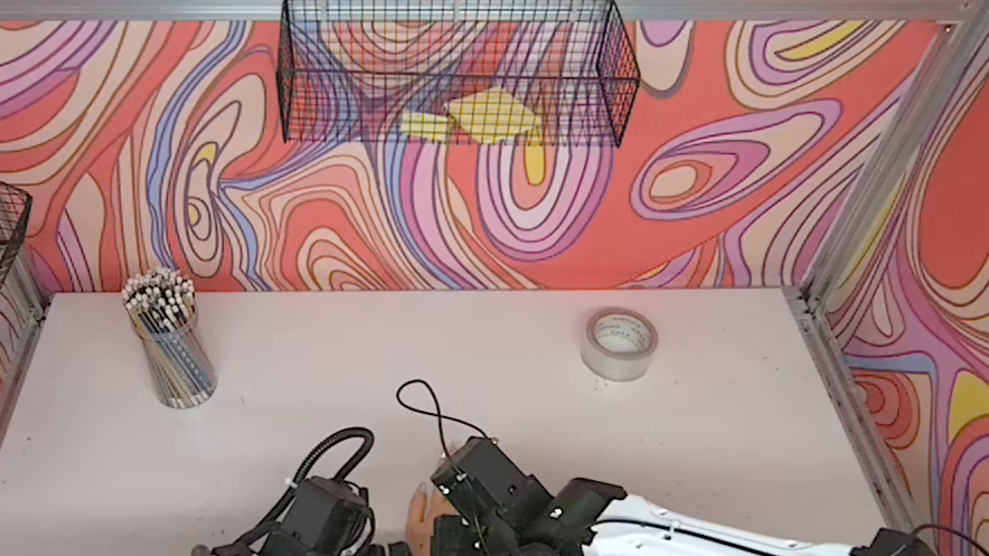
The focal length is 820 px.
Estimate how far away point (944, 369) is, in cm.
99.1
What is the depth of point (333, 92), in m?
1.03
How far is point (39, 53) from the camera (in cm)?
97.6
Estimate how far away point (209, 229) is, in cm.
118.4
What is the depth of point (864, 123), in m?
1.06
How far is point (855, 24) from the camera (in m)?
0.96
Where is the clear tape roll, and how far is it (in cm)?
(619, 344), 116.2 cm
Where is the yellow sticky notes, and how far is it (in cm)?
(495, 116), 93.1 cm
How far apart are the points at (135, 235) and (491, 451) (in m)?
0.72
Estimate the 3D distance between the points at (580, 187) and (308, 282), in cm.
42.4
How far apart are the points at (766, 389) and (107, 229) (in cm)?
95.5
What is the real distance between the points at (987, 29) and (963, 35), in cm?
2.3
